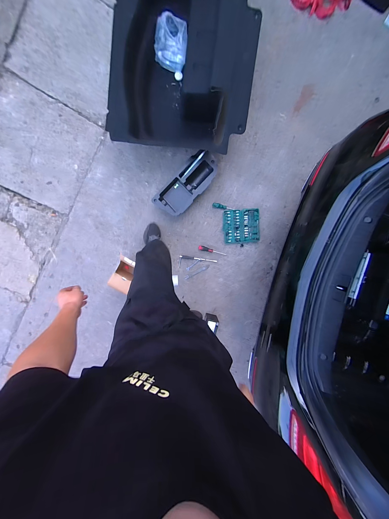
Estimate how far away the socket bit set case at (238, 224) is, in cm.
136.1
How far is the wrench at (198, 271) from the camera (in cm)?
140.6
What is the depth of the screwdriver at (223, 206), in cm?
135.0
